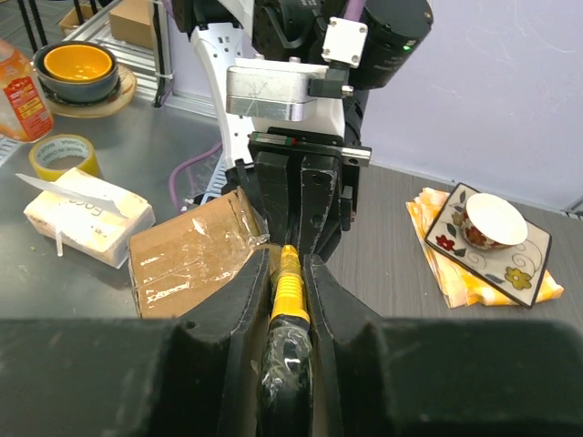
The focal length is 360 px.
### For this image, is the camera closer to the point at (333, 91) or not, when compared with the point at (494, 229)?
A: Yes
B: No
A

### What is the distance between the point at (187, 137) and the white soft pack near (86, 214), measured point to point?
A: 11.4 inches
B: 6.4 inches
A

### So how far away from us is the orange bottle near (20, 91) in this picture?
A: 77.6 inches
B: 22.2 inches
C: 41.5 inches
B

